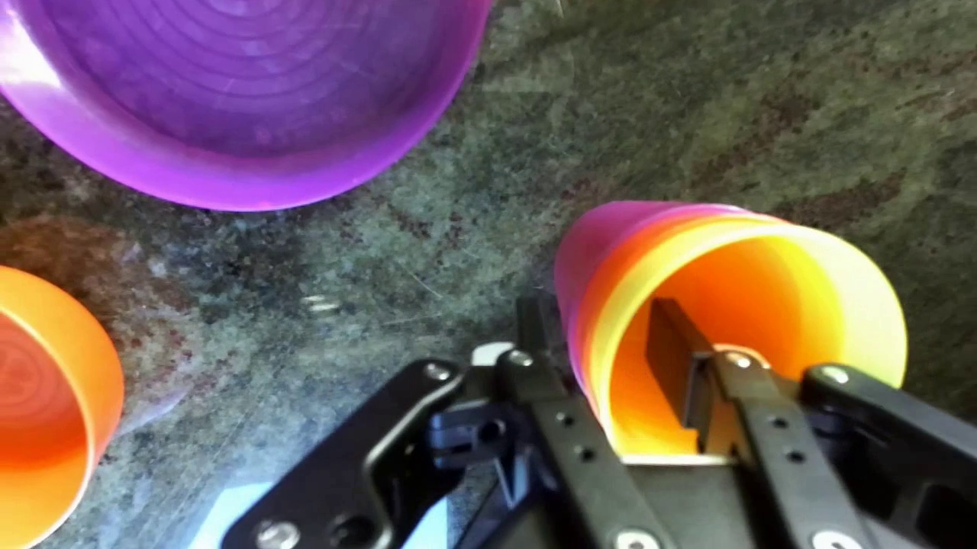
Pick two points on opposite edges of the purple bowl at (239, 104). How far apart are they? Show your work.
True span: about 14.9 cm
Opposite edges: (14, 105), (446, 105)
Apparent span = 446 - 14 = 432 px
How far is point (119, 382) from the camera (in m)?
0.235
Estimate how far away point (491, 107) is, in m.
0.229
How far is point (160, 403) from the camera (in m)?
0.252
